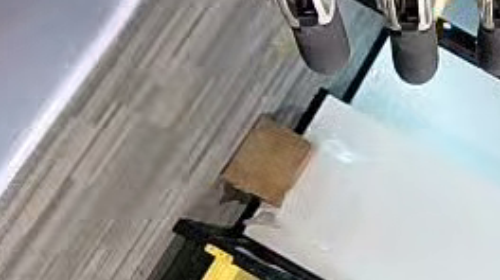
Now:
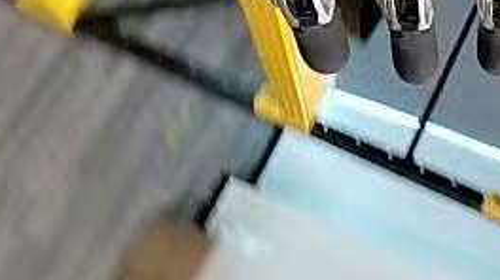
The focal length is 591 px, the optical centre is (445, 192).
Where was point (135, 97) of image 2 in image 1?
[251, 0]
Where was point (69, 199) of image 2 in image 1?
[187, 88]
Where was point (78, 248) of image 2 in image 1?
[192, 137]
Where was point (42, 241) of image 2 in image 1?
[162, 125]
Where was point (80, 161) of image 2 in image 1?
[198, 52]
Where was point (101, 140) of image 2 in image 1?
[217, 34]
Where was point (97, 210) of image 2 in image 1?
[210, 103]
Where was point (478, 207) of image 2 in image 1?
out of view
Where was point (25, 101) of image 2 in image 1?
out of view
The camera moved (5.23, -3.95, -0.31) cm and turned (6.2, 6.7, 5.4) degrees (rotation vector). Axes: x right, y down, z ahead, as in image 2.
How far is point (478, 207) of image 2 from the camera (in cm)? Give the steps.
In image 1: out of view, so can't triangulate
Depth ≈ 86.6 cm
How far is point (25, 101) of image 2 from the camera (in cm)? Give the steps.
In image 1: out of view, so can't triangulate
Depth ≈ 95.2 cm
